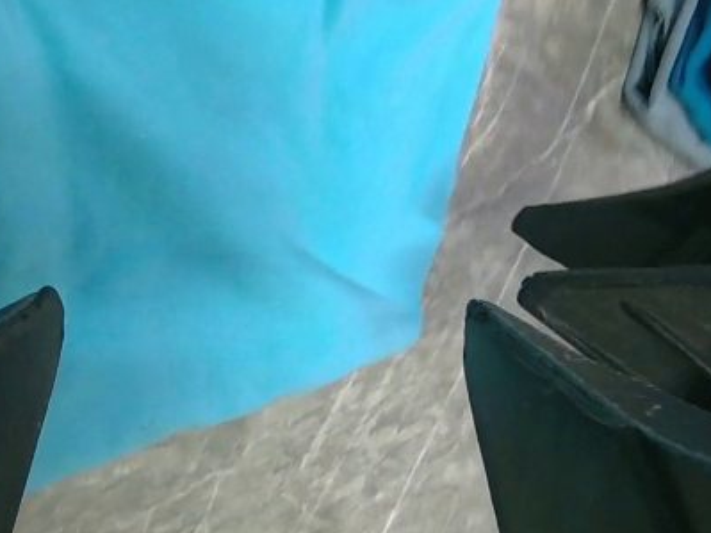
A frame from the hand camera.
Q: How far forward along the gripper's axis does the cloth seen at 209,15 sit relative to the gripper's fingertips? Measure in cm.
A: 10.7 cm.
Q: How far should the hand move laterally to line up with the cloth seen at 209,15? Measure in cm.
A: Left by 2.0 cm.
